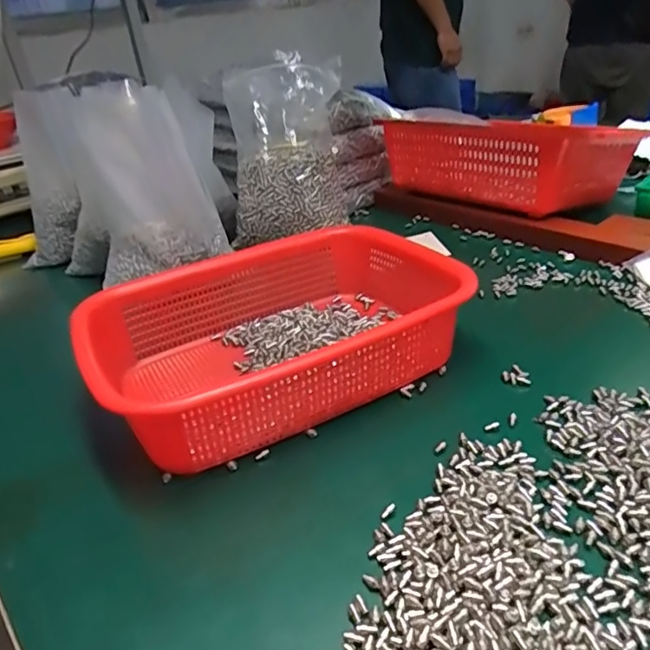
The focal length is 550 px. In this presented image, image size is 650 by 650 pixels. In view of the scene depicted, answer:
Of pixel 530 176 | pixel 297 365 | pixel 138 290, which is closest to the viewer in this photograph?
pixel 297 365

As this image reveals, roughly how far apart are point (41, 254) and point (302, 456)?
0.581 metres

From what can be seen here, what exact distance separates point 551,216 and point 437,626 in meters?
0.513

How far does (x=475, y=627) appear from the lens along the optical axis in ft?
0.801

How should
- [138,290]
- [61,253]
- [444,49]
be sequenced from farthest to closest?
[444,49] > [61,253] > [138,290]

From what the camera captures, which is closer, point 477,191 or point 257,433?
point 257,433

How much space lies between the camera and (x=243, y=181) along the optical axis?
67.7cm

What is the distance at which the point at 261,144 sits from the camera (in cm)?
66.3

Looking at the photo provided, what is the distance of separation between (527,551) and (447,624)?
0.059 metres

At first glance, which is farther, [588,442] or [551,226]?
[551,226]

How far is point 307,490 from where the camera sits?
37.7 centimetres

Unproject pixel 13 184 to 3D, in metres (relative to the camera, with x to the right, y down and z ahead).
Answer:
(-0.564, -0.255, 0.991)

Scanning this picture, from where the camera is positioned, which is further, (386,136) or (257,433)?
(386,136)

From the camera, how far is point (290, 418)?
369 millimetres

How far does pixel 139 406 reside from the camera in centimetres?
31.5

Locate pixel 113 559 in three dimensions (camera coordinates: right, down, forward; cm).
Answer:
(-13.0, 14.4, 33.6)

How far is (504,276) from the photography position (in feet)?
1.836

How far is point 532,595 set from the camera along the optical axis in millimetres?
256

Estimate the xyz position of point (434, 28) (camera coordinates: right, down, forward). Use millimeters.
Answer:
(393, -1064, 1962)

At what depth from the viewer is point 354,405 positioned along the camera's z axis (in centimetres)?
39.7

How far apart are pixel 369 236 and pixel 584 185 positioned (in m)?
0.319

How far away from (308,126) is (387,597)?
0.550 meters

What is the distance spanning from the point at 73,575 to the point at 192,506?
0.251ft
